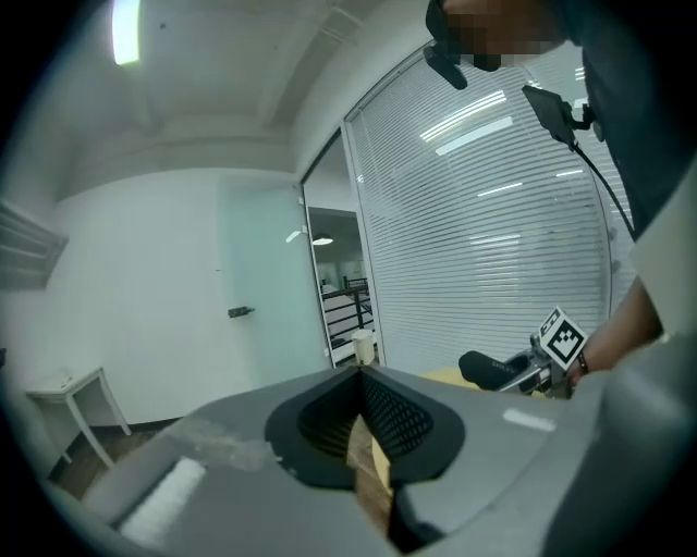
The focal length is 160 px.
[request] What distance separates the surface at (387, 174) from the camera?
A: 0.163 meters
B: 0.474 meters
C: 0.278 meters
D: 0.807 meters
[reply] D
[request] For this image, determine the depth of the surface at (457, 330).
A: 0.420 meters
B: 0.652 meters
[reply] B
[request] is the surface at (361, 183) behind the surface at (363, 321) depth-wise
A: No
B: Yes
[reply] A
[request] the camera and the surface at (334, 213) less than 1.7 meters apart?
A: No
B: Yes
[reply] A
[request] Estimate depth: the surface at (278, 258).
A: 2.804 meters
B: 1.519 meters
C: 0.823 meters
D: 0.446 meters
[reply] B
[request] how far away is the surface at (356, 184) from the surface at (457, 330)
A: 0.272 meters
B: 1.011 meters
C: 0.525 meters
[reply] B
[request] Is the surface at (356, 184) less than 0.4 meters out from the lens?
A: Yes
B: No
[reply] B
